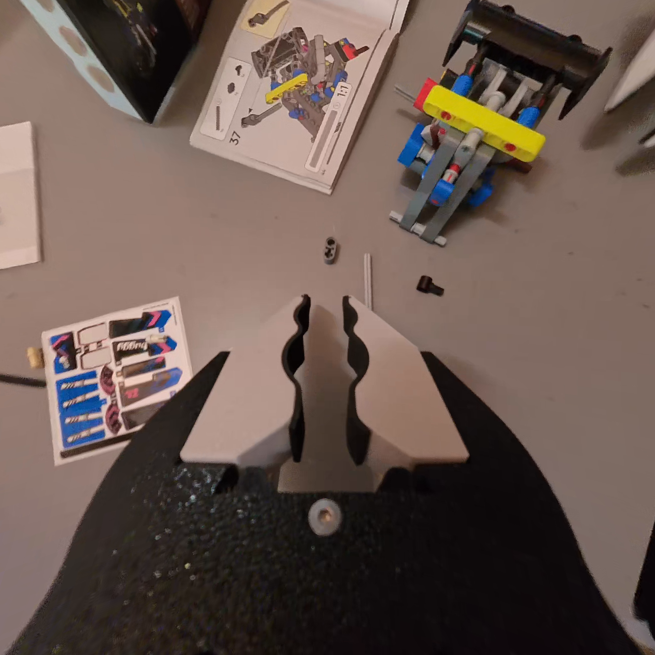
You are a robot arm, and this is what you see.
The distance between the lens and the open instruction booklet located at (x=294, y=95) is 184mm.
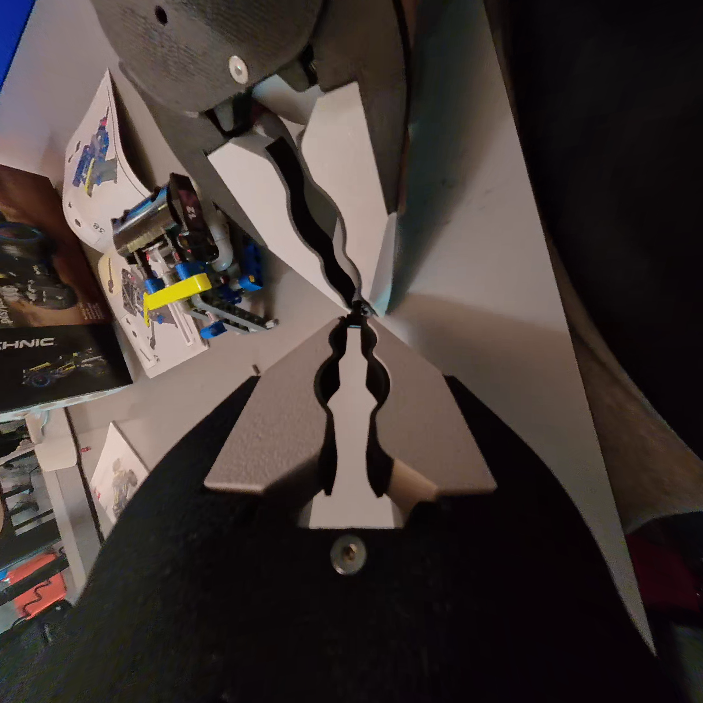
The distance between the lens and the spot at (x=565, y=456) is 140mm.
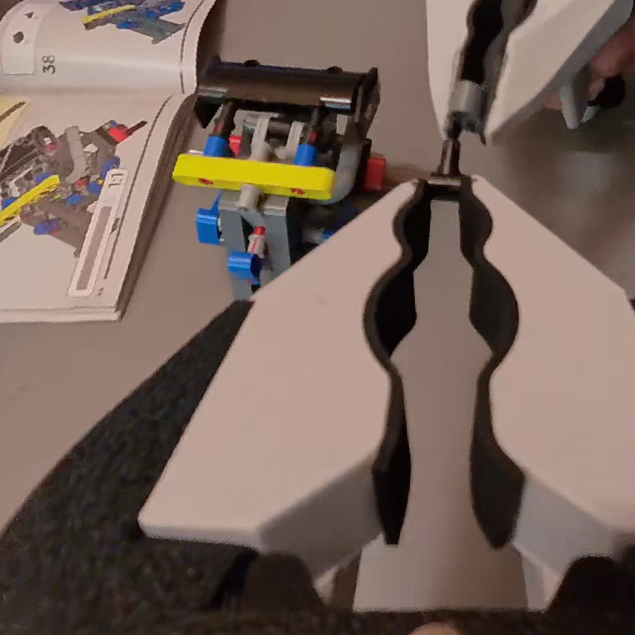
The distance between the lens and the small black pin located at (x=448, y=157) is 147mm.
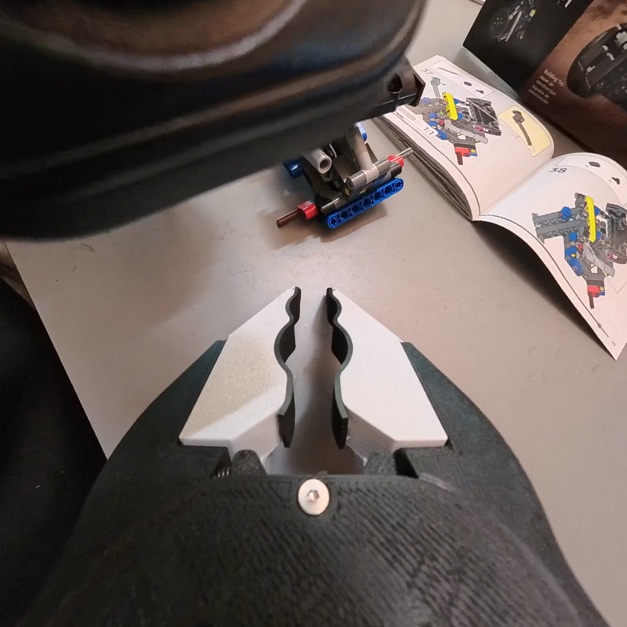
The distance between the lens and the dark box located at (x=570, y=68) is 199mm.
